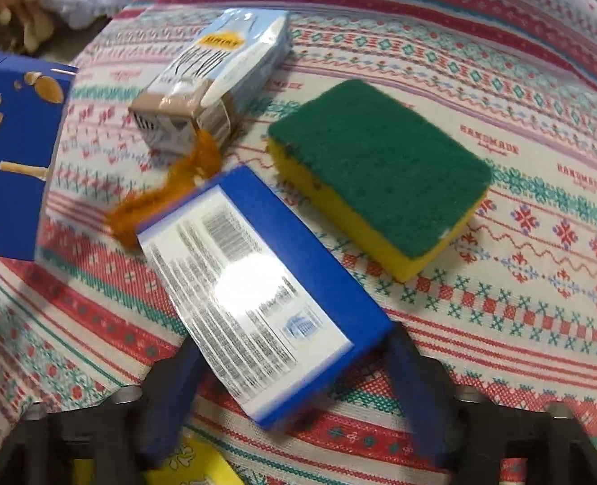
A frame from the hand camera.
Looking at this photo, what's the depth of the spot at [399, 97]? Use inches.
7.0 inches

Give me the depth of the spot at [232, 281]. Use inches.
3.9 inches

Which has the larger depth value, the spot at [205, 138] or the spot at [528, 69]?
the spot at [528, 69]

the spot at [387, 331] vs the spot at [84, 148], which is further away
the spot at [84, 148]

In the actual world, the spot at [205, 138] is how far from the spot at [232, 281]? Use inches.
3.0 inches

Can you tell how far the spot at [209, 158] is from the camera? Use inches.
5.6 inches

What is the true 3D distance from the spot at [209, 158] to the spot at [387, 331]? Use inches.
4.4 inches

